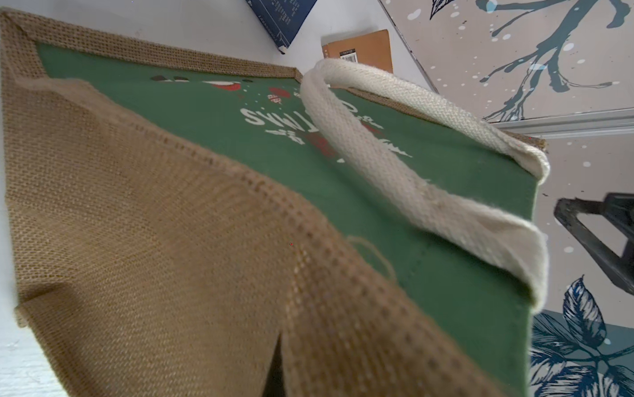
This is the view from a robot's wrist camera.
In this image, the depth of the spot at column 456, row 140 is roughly 0.227 metres.
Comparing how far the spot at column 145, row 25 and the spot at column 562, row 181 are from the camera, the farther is the spot at column 562, row 181.
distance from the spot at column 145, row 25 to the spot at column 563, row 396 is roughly 0.941 metres
